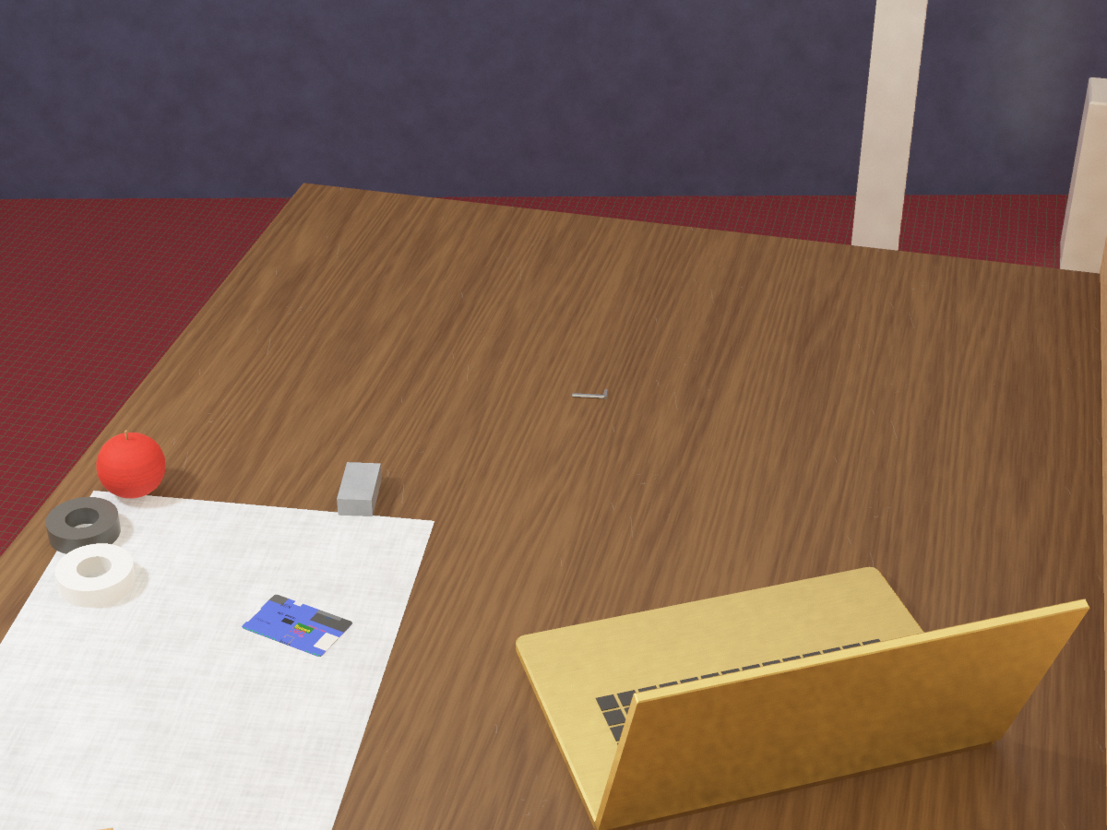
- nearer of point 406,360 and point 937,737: point 937,737
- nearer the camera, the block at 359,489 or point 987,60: block at 359,489
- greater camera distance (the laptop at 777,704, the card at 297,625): card
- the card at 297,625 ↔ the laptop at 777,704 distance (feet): 1.7
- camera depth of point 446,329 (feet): 6.8
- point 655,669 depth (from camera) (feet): 5.2
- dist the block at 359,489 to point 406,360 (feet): 0.9
